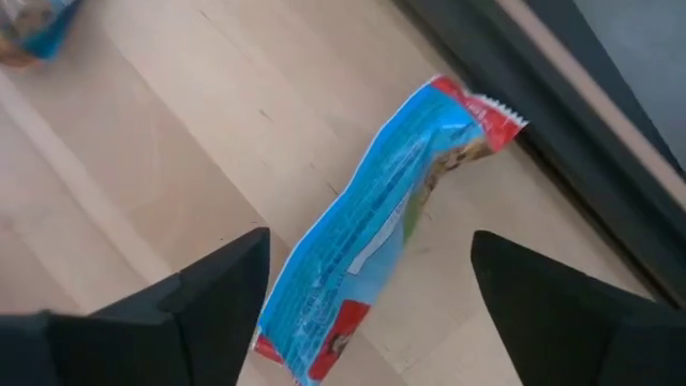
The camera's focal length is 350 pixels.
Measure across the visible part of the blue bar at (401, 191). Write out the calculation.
Real size ≈ 12.9 cm
Edge pixels: (268, 358), (479, 94)
Size in the image = sqrt((479 - 268)^2 + (358 - 94)^2) = 338 px
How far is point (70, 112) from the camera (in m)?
0.16
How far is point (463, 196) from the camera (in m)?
0.14
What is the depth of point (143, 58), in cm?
15.1
